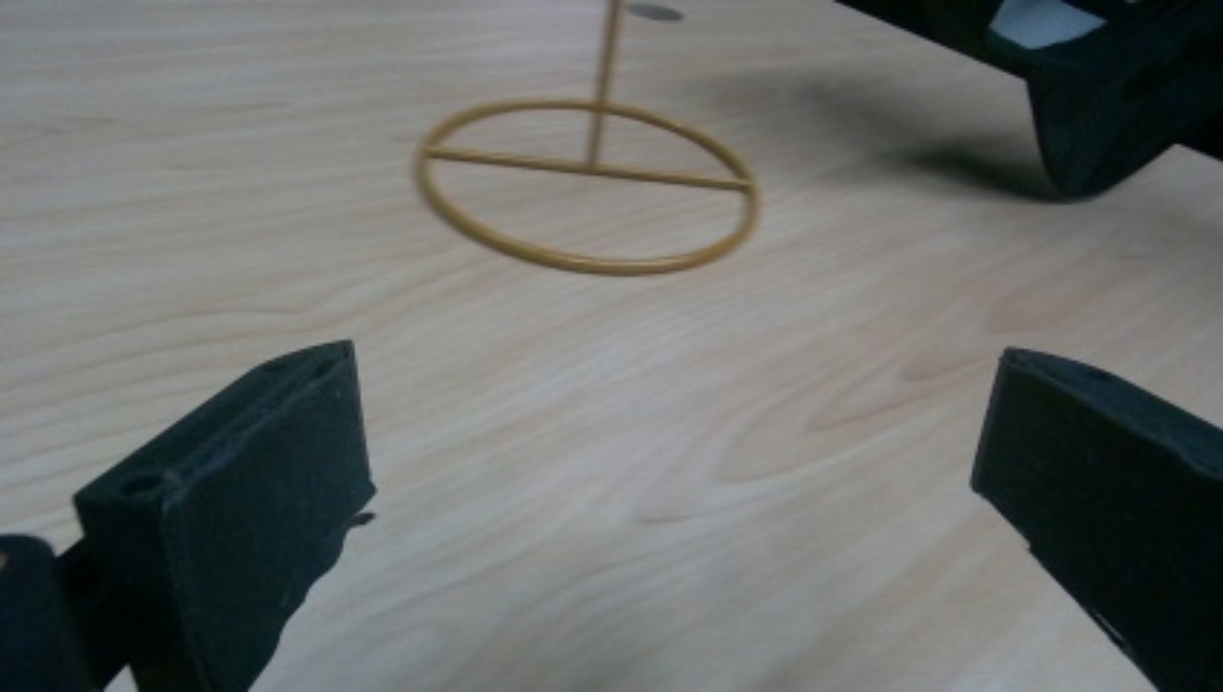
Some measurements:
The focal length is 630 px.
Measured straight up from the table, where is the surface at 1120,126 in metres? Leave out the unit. 0.045
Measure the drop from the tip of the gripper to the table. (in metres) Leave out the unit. 0.062
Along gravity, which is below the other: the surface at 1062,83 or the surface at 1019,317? surface at 1019,317
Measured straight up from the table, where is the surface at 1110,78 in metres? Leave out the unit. 0.069
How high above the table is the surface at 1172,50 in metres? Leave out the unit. 0.083
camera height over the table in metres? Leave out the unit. 0.142
